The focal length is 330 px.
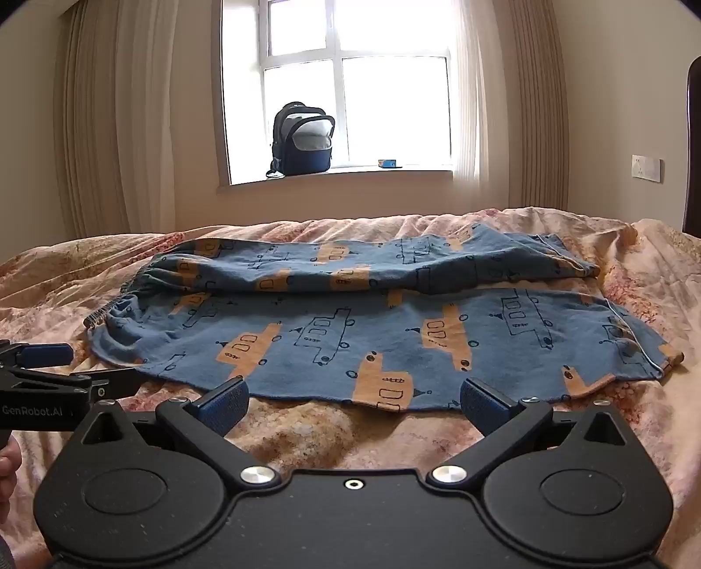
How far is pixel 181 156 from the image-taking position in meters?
1.49

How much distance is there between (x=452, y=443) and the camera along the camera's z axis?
0.14 m

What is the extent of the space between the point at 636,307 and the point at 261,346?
408 millimetres

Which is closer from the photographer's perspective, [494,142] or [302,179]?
[494,142]

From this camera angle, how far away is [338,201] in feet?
5.48

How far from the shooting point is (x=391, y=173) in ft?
5.23

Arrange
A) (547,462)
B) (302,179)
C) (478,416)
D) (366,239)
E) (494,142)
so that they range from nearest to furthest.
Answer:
1. (547,462)
2. (478,416)
3. (366,239)
4. (494,142)
5. (302,179)

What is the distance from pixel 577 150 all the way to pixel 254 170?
1.83 meters

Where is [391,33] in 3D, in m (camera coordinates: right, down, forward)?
(0.212, -1.883, 1.647)

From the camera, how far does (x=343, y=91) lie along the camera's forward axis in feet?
5.96

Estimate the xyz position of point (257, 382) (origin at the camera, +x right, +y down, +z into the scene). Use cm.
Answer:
(-6.6, 5.0, 19.2)

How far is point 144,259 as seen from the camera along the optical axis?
17.83 inches

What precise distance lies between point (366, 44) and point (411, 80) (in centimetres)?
43.2

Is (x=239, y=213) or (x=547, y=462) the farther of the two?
(x=239, y=213)

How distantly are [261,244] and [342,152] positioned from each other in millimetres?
1803

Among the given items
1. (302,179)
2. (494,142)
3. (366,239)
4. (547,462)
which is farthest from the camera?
(302,179)

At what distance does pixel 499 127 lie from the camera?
127.9 cm

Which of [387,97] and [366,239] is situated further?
[387,97]

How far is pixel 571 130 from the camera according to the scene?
116.7 centimetres

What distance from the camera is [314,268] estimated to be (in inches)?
13.04

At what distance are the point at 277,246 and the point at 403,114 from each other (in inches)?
74.15

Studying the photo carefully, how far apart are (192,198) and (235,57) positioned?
950 mm

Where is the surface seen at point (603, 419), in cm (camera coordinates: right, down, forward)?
(6.6, 3.2, 6.5)
